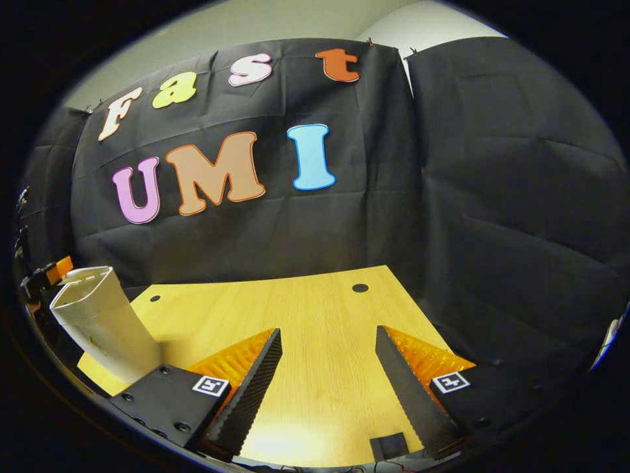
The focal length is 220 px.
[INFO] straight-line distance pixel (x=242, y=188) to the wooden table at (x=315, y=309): 22.3 inches.
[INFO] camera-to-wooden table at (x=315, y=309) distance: 24.3 inches.
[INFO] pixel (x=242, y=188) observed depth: 30.9 inches.
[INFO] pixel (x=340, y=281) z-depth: 31.0 inches.
